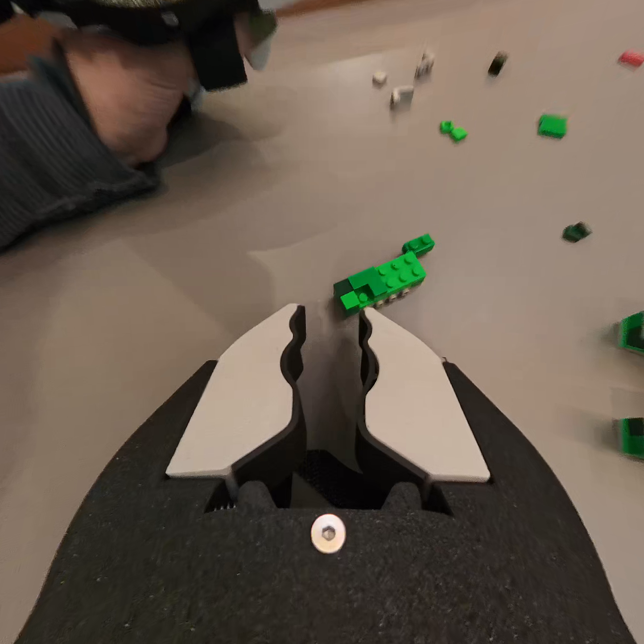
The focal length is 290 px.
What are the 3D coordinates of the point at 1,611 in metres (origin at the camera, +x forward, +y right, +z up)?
(0.126, -0.138, -0.125)

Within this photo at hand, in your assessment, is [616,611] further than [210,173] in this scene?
No

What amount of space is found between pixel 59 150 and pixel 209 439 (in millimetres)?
183

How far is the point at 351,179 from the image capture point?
7.74 inches

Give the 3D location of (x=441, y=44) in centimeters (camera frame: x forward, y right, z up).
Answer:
(23.4, 9.5, 21.7)

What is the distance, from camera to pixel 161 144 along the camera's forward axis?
0.651 ft

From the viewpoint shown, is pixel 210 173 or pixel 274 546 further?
pixel 210 173

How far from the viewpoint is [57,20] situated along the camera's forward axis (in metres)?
0.13

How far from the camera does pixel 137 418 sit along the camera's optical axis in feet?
0.50

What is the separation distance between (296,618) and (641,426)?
168 millimetres

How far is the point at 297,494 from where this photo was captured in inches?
5.34

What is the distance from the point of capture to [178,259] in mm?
184

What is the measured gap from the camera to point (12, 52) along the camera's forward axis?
238 millimetres

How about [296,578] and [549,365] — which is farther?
[549,365]

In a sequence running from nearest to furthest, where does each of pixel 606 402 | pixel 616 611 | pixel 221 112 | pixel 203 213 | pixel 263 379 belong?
1. pixel 616 611
2. pixel 263 379
3. pixel 606 402
4. pixel 203 213
5. pixel 221 112

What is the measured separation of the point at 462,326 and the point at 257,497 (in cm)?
14.0

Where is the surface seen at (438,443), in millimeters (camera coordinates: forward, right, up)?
(67, 28, -29)

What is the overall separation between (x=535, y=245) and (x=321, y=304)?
133mm

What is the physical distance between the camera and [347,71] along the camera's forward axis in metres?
0.23

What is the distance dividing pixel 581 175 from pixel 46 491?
13.81 inches

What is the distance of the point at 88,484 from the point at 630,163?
1.200 feet

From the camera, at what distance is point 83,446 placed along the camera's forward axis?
5.86 inches

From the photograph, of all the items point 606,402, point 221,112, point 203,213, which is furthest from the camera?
point 221,112
